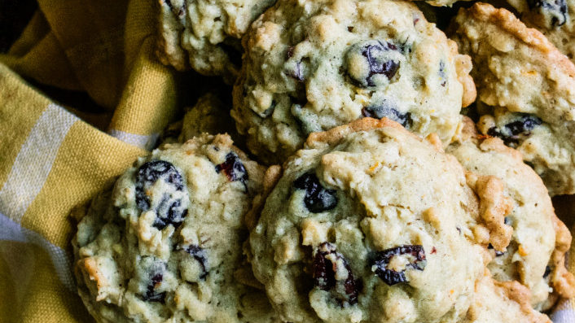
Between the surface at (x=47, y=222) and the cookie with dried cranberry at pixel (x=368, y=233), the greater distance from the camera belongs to the surface at (x=47, y=222).
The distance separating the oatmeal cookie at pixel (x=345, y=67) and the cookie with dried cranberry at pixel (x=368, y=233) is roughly 5 cm.
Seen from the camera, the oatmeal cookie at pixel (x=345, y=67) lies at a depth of 41 cm.
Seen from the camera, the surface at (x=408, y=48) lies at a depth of 41 cm.
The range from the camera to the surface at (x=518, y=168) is 43 cm.
